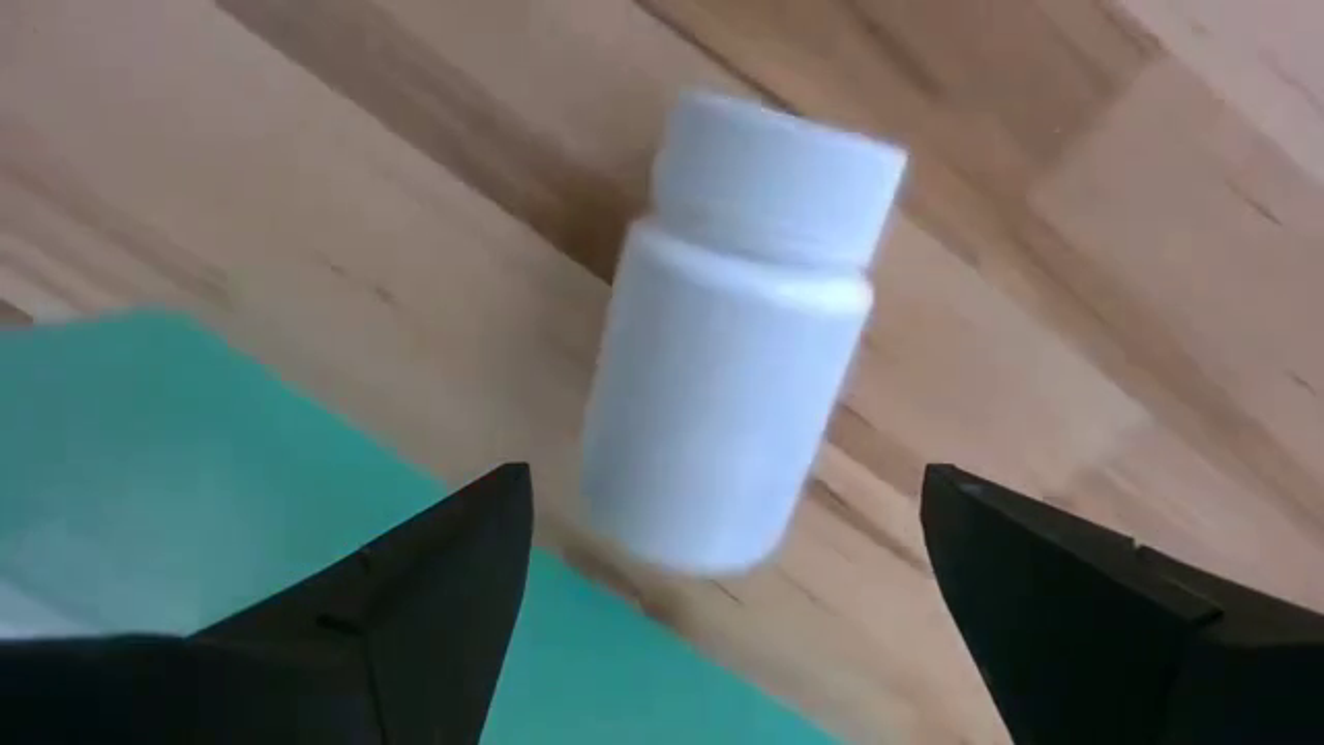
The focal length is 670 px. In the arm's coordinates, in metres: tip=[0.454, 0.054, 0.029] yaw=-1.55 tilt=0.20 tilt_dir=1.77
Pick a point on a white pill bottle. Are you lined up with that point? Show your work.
White pill bottle: pixel (737, 414)
Spot straight below the gripper: (738, 487)
Error right in the picture ≈ -0.001 m
Error up in the picture ≈ 0.015 m
Picture right, in the arm's axes = (cos(yaw), sin(yaw)) = (cos(-1.55), sin(-1.55)) = (0.021, -1.000)
Picture up, in the arm's axes = (-sin(yaw), cos(yaw)) = (1.000, 0.021)
Move = error right × picture right + error up × picture up = -0.001 × (0.021, -1.000) + 0.015 × (1.000, 0.021) = (0.015, 0.001) m
Goal = tip + move = (0.454, 0.054) + (0.015, 0.001) = (0.469, 0.055) m
Length of the move = √(0.015² + 0.001²) = 0.015 m
Lined up (within 0.02 m)? 0.015 < 0.02, so yes
